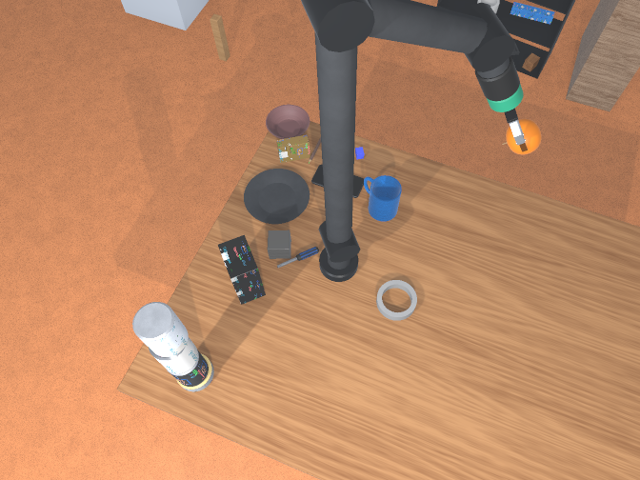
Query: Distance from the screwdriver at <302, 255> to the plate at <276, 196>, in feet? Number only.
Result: 0.7
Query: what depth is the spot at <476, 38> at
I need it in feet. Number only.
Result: 2.8
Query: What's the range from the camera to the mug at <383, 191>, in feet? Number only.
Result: 4.9
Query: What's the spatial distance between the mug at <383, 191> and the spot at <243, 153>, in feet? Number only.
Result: 3.5
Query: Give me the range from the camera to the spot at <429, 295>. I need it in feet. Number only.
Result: 4.5
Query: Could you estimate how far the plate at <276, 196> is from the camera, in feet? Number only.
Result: 5.0
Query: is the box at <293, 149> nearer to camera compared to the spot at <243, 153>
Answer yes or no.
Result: yes
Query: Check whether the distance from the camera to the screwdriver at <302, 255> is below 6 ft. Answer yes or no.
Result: yes
